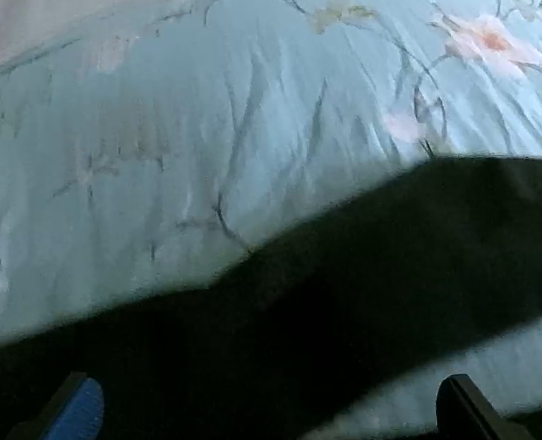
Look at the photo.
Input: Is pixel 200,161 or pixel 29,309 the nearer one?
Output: pixel 29,309
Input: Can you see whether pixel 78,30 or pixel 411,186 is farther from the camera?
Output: pixel 78,30
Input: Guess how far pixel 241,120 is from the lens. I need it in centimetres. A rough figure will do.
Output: 34
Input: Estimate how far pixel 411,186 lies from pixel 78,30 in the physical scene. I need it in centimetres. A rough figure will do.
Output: 43
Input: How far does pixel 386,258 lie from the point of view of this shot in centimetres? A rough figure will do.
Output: 23
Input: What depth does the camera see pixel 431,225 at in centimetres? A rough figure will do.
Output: 24
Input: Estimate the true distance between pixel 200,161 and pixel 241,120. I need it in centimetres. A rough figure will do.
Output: 5
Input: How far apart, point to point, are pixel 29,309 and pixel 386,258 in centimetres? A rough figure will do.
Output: 23
